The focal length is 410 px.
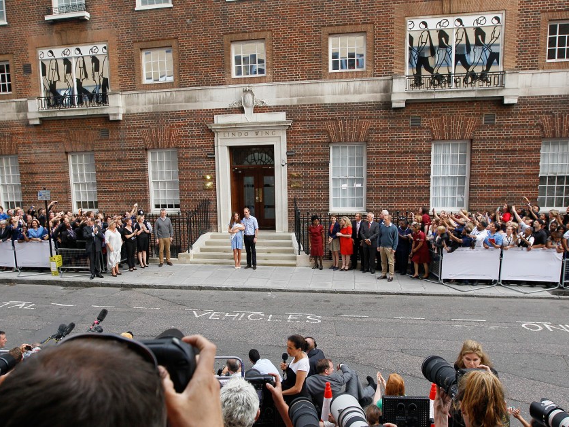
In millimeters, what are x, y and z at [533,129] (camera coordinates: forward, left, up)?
(13894, -8489, 2865)

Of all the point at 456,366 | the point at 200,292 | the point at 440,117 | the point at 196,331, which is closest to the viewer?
the point at 456,366

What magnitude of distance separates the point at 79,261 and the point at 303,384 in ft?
37.6

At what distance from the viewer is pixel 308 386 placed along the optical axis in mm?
4470

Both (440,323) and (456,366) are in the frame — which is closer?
(456,366)

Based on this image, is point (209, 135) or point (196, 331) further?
point (209, 135)

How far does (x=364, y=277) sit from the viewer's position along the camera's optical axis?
12697mm

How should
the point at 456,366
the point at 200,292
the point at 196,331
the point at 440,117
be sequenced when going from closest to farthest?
1. the point at 456,366
2. the point at 196,331
3. the point at 200,292
4. the point at 440,117

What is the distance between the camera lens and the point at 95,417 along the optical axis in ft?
2.74

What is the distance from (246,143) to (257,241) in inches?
148

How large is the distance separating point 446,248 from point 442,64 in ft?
22.5

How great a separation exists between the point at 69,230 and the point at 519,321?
522 inches

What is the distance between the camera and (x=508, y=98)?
13.7 meters

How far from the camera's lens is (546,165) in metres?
14.2

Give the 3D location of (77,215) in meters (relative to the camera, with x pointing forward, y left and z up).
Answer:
(15.89, 7.95, -0.09)

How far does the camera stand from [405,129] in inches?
576

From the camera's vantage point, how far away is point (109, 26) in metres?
16.2

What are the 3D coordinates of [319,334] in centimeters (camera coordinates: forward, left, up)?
(821, -71, -243)

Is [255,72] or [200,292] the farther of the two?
[255,72]

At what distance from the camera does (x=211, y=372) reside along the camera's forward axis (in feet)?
3.82

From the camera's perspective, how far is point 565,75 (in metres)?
13.6

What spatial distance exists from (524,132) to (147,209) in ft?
46.9

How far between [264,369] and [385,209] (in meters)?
10.8
